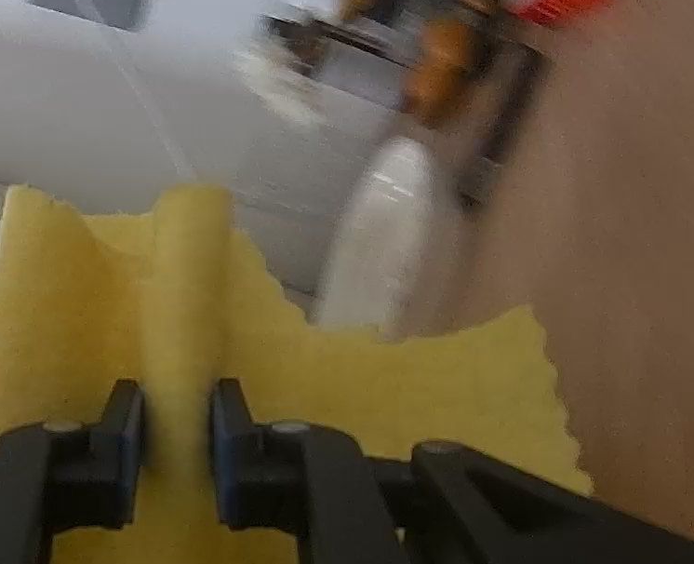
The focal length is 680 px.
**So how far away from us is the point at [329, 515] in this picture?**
7.4 cm, roughly.

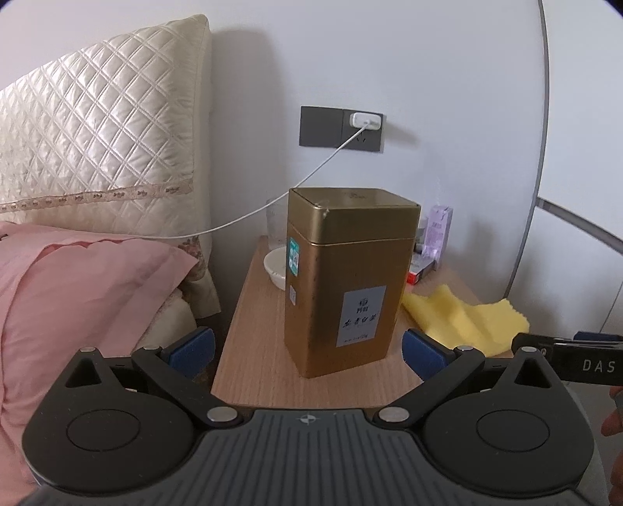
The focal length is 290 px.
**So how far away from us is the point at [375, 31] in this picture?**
48.4 cm, roughly.

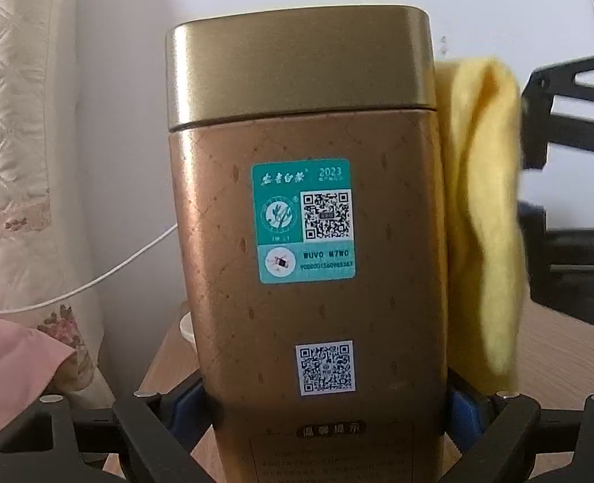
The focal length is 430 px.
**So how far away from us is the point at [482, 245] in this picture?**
10.9 cm, roughly.

